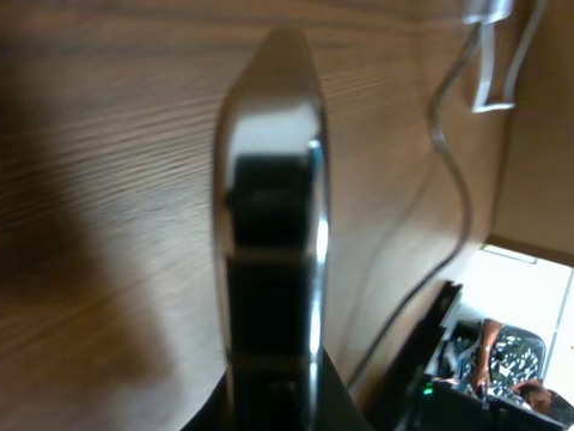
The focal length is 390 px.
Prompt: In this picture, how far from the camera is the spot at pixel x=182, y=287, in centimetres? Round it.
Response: about 14 cm

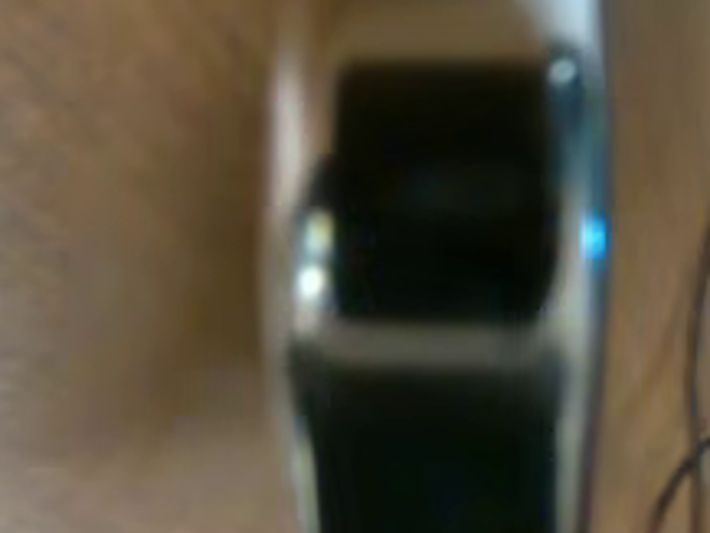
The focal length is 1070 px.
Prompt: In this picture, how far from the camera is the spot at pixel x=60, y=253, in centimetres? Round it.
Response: about 21 cm

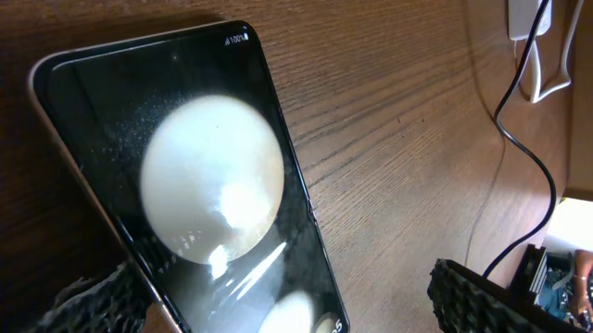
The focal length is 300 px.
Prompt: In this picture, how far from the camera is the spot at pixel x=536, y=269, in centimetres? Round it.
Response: about 43 cm

